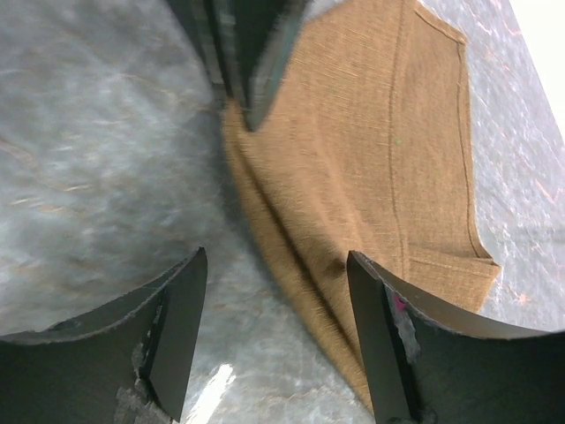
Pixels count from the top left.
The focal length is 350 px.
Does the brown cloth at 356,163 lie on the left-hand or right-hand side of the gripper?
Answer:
right
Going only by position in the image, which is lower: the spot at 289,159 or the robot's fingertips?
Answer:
The robot's fingertips
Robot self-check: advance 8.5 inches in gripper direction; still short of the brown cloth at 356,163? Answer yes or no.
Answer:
No
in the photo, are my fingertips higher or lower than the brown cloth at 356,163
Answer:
Lower
